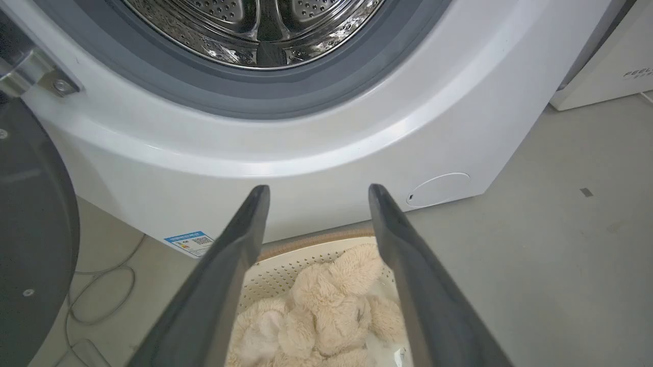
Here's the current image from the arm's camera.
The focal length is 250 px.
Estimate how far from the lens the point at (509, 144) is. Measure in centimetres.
I'd estimate 36.5 centimetres.

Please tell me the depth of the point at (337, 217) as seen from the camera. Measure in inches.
About 18.6 inches.

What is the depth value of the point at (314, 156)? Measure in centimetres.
34.0 centimetres.

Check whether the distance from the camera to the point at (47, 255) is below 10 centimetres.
no

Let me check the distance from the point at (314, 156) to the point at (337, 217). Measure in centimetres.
About 17.3 centimetres apart.

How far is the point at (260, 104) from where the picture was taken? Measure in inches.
10.6 inches from the camera.

